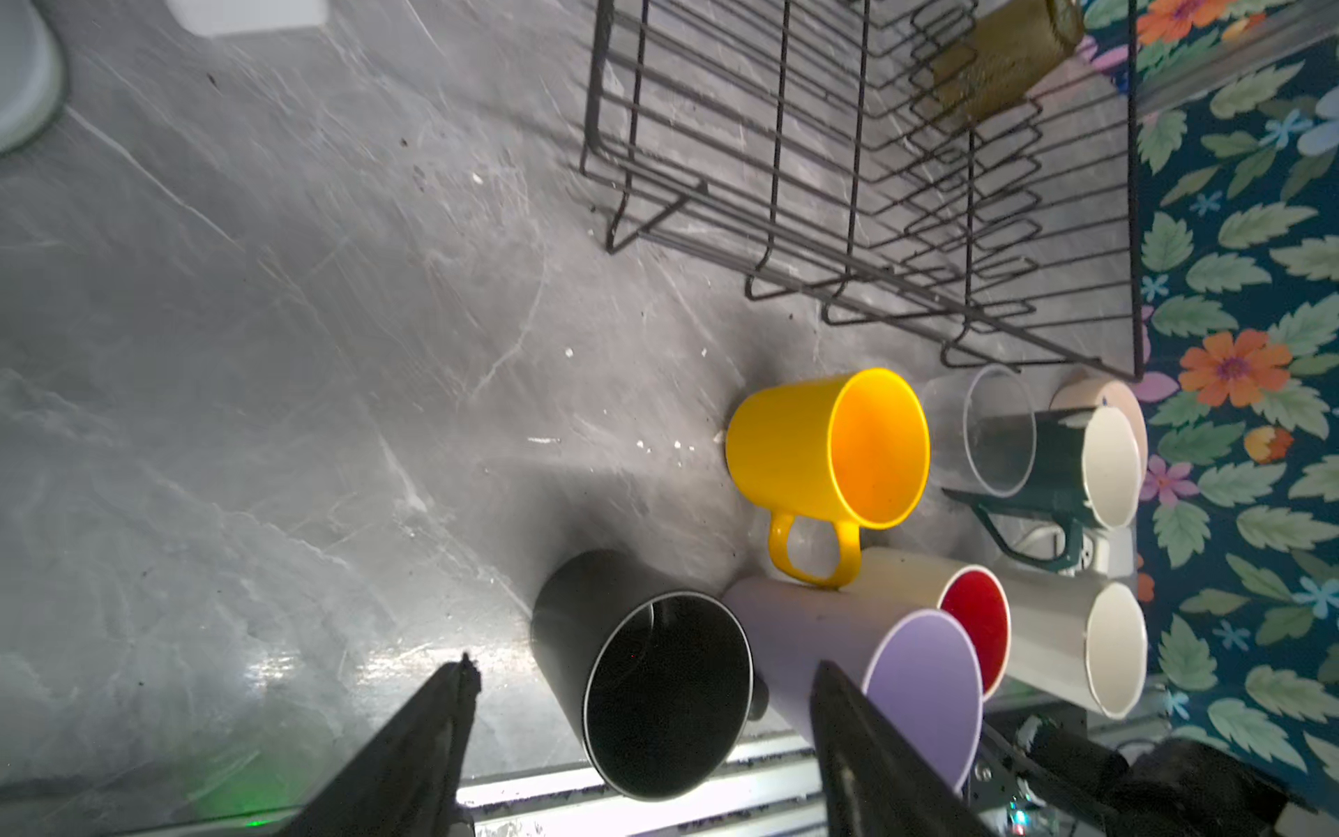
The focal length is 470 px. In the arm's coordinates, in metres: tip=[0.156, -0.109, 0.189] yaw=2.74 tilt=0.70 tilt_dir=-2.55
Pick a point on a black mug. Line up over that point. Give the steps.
Black mug: at (653, 688)
Where the gripper would land: (497, 556)
Error right in the image ~ 0.085 m
Error up in the image ~ -0.072 m
Image right, in the arm's axes = (cos(yaw), sin(yaw)) = (cos(2.74), sin(2.74)) = (-0.920, 0.391)
Image up, in the arm's axes = (-sin(yaw), cos(yaw)) = (-0.391, -0.920)
Move = error right * image right + error up * image up = 0.085 * (-0.920, 0.391) + (-0.072) * (-0.391, -0.920) = (-0.050, 0.099) m
Target = tip + move = (0.156, -0.109) + (-0.050, 0.099) = (0.106, -0.010) m
Distance to move = sqrt((-0.050)**2 + 0.099**2) = 0.111 m
Lined up before moving (within 0.02 m)? 0.111 >= 0.02, so no
